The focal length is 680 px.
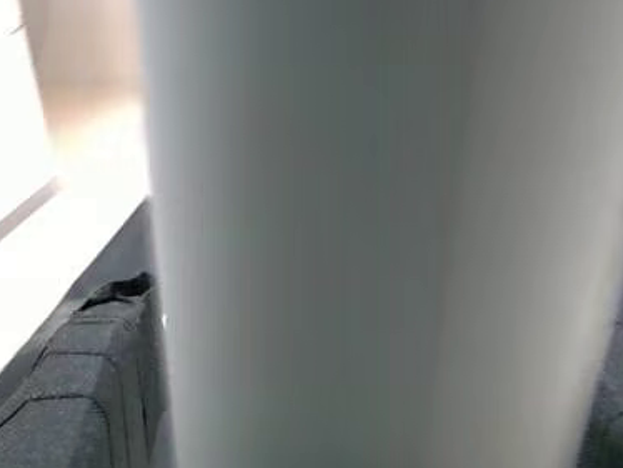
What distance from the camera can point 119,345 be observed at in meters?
0.076

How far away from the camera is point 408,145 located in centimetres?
5.3

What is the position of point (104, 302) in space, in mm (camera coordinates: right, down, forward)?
(-29, 9, 92)

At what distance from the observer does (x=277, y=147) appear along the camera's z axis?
0.054 m

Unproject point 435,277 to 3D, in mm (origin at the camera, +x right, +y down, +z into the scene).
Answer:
(10, 4, 57)

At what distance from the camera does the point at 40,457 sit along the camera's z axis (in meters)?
0.062

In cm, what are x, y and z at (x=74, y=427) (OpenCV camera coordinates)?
(-2.3, 1.9, 6.5)

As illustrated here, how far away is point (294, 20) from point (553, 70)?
1.9 cm

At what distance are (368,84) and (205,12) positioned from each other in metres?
0.014

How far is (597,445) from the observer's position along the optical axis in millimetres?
71

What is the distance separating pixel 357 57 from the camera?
0.165 feet

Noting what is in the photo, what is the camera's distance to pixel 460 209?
2.12 inches

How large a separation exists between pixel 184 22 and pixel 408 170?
0.022m

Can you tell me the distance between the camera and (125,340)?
78 millimetres

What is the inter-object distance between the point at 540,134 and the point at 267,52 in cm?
2.1

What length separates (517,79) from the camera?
0.050m
